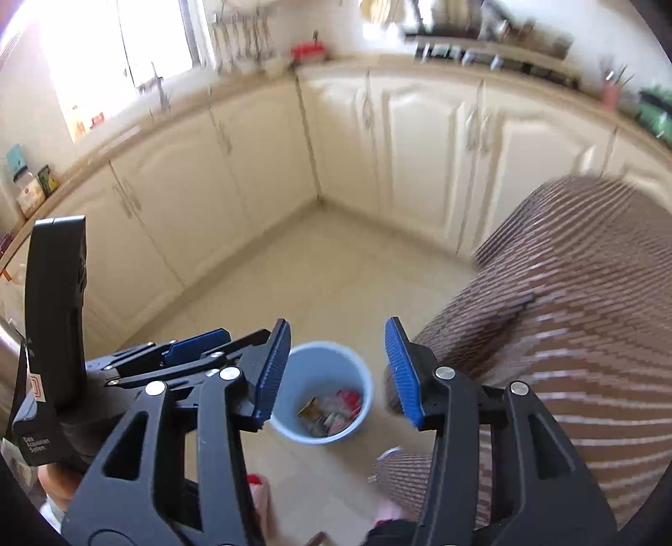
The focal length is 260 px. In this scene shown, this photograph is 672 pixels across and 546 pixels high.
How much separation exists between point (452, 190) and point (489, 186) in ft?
0.48

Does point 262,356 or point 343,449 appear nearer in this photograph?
point 262,356

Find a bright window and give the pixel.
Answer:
(126, 55)

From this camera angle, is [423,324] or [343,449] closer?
[343,449]

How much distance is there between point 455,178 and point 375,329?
0.60 metres

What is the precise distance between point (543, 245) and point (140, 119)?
1.55m

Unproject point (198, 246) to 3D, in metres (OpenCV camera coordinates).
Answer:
(-0.604, -0.057, 1.017)

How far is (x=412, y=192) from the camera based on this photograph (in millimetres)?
961

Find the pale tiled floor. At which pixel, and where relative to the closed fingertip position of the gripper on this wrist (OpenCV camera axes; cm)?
(336,286), offset (-0.4, 7.3, 93.3)

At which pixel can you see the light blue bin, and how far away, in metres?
[321,393], 0.716 metres

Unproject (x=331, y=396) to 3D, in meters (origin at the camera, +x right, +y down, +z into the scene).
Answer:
(-0.017, 0.404, 0.688)

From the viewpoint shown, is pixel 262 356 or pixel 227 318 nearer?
pixel 262 356

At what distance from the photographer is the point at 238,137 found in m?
0.93

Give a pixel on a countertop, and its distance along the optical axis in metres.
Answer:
(440,67), 0.560 metres

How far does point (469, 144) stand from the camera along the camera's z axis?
2.185 feet

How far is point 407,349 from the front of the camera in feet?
0.29

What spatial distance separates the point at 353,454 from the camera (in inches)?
23.39

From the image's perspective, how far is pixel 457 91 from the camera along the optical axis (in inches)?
22.81

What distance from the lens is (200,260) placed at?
41.33 inches

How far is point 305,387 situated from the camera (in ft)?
2.27

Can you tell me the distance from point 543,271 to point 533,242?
38 mm
